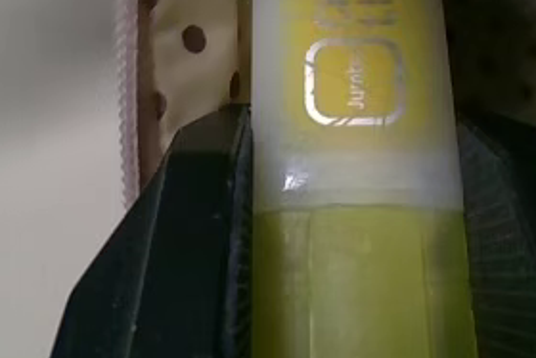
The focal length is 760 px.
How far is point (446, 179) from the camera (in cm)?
8.6
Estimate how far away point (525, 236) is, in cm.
6.9
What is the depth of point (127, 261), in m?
0.068
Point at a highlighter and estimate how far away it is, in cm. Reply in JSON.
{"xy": [339, 196], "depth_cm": 8.4}
